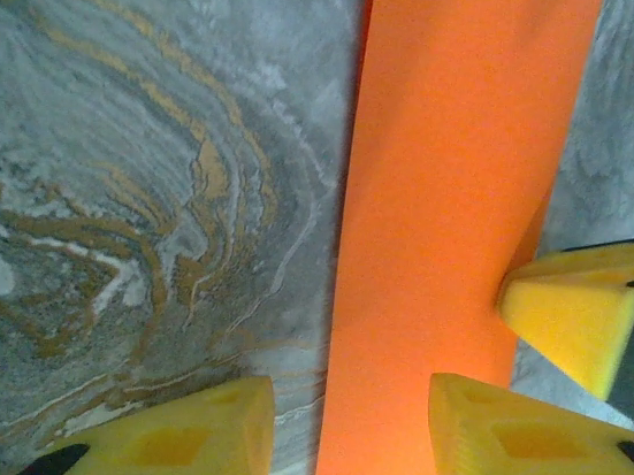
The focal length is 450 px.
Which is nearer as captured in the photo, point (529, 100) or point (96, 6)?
point (96, 6)

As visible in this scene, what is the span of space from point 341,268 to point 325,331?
0.60 inches

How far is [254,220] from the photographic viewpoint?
8.5cm

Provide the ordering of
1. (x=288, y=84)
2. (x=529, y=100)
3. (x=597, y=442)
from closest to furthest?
(x=597, y=442)
(x=288, y=84)
(x=529, y=100)

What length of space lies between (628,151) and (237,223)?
0.659ft

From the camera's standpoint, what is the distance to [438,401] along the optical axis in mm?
83

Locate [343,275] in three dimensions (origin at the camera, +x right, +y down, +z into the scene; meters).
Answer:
(0.006, 0.009, 0.104)

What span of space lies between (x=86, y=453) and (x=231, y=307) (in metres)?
0.03

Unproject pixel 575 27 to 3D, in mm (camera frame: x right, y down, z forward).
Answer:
(84, -68, 139)

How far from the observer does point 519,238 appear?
0.15 meters

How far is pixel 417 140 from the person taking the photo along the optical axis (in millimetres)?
107

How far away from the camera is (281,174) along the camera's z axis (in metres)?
0.09

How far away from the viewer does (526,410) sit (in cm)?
7.1

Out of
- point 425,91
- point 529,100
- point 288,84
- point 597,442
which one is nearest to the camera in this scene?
point 597,442

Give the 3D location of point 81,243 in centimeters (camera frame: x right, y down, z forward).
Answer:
(-3.5, 0.1, 6.8)

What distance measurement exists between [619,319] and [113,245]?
0.13 metres

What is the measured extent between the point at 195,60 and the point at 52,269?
0.123 feet

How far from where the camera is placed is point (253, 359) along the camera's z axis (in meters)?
0.09

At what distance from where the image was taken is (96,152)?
0.07 metres

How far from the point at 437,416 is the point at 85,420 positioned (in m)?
0.06

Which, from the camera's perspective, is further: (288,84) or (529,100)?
(529,100)

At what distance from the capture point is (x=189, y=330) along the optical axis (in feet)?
0.27
